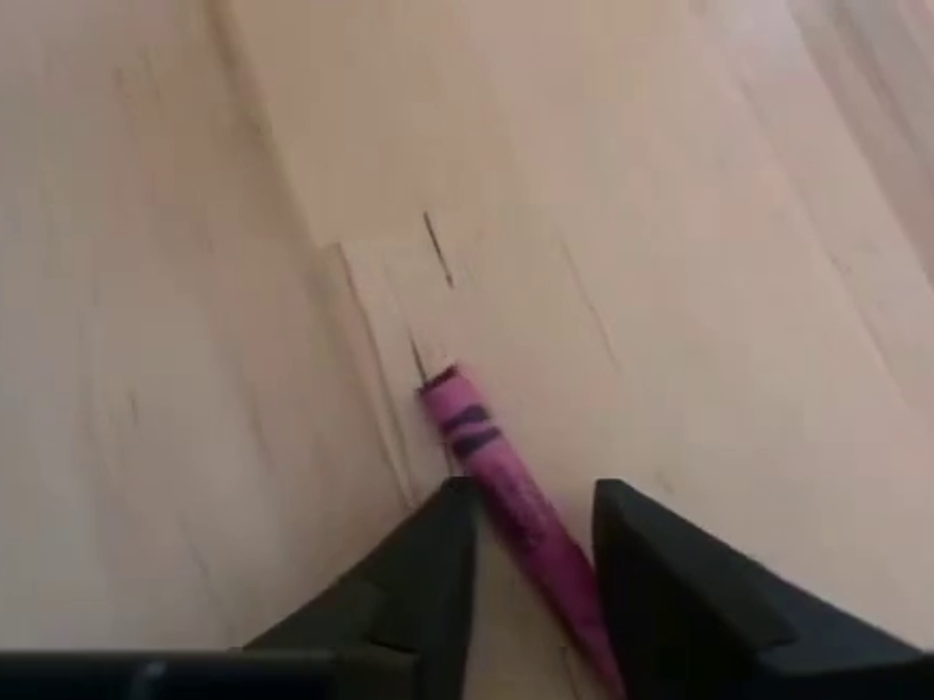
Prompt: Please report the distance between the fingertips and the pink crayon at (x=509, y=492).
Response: 0.6 cm

